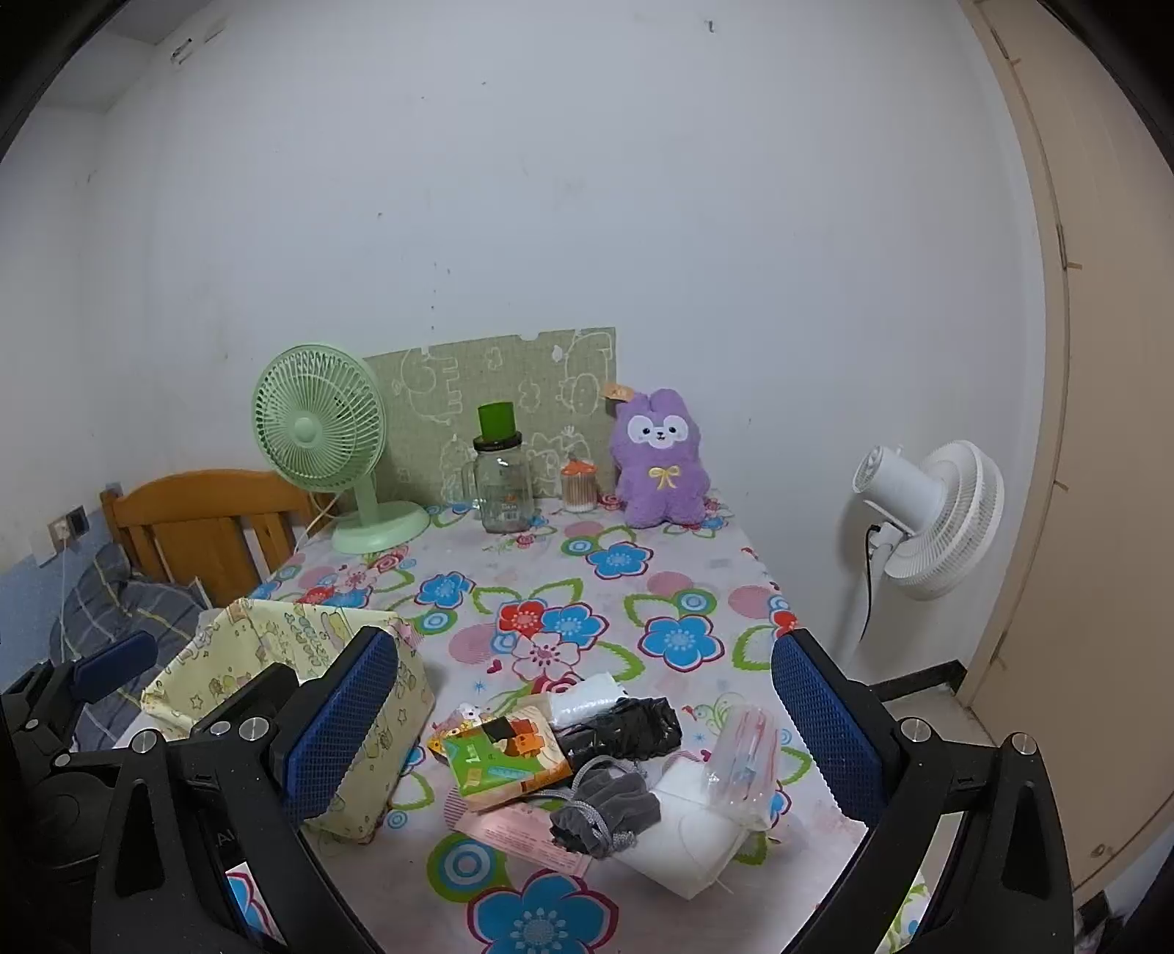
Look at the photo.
(1) Sweeping your eyes across this photo in one direction, from which side, right or left, should you start so that the white fan is seen before the purple plush rabbit?
a. right b. left
Solution: a
(2) Which direction, right or left, must x grow across the image so that the purple plush rabbit gets a larger x than the white fan?
a. left b. right
Solution: a
